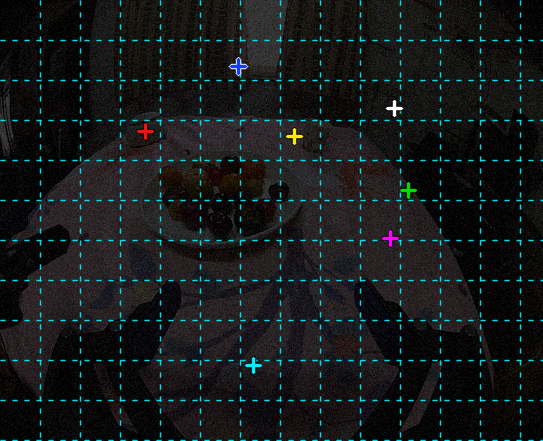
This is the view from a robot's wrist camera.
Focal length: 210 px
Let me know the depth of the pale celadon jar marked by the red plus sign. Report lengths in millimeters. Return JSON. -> {"result_mm": 491}
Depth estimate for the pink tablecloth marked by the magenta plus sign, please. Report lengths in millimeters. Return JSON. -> {"result_mm": 283}
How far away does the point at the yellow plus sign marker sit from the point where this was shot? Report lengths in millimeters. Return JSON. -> {"result_mm": 576}
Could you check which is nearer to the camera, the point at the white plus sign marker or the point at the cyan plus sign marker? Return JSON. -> {"result": "point at the cyan plus sign marker"}
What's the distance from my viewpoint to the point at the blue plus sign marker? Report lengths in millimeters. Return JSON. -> {"result_mm": 880}
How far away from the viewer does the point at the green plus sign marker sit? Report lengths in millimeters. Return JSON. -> {"result_mm": 395}
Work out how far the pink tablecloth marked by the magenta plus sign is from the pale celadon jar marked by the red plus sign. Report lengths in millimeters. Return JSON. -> {"result_mm": 655}
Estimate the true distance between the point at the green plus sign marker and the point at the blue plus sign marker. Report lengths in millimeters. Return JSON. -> {"result_mm": 1013}
